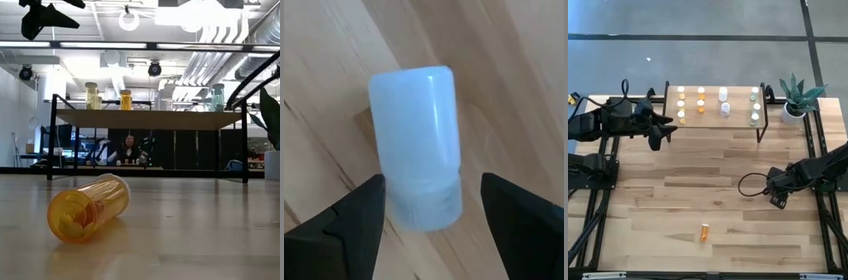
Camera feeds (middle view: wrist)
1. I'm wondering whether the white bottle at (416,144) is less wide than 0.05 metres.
Yep
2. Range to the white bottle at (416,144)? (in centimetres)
9.4 centimetres
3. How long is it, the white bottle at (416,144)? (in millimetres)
64 millimetres
